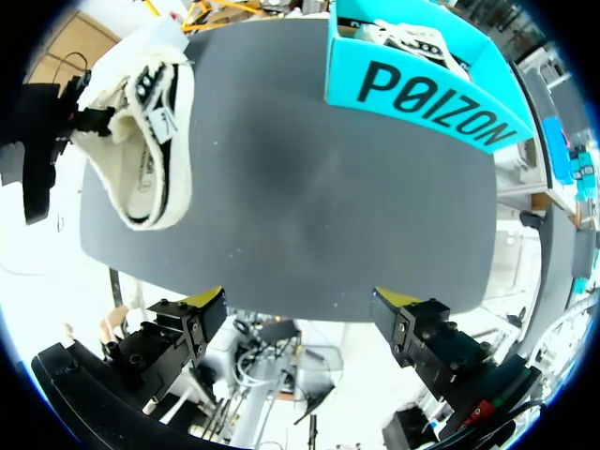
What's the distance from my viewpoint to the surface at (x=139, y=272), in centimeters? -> 33.1 cm.
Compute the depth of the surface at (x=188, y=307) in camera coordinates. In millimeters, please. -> 80 mm.
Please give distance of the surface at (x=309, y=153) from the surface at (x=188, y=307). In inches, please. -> 11.0 in.
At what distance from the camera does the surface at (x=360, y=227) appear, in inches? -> 11.8 in.
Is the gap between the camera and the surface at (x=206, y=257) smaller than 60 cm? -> Yes.
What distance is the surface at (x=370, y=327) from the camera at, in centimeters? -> 102.5 cm.
